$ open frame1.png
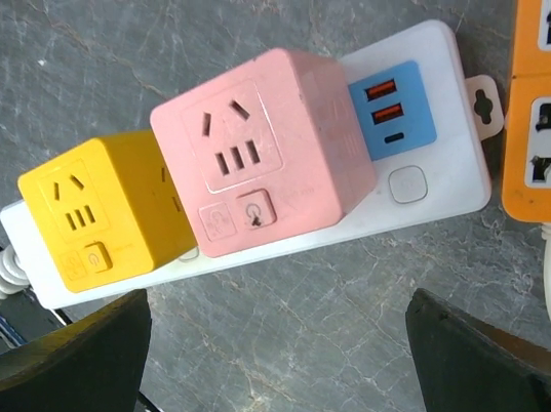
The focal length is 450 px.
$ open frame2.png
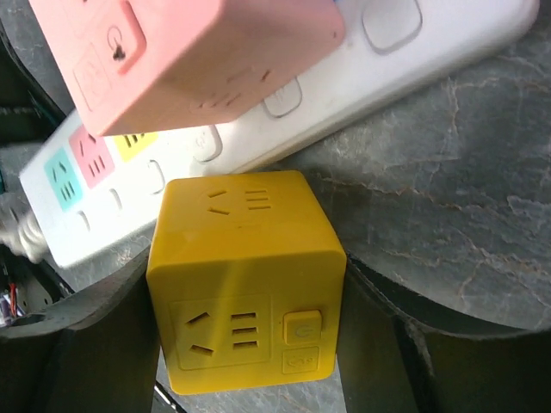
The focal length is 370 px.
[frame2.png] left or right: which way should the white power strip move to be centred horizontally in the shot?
right

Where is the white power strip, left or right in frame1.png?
right

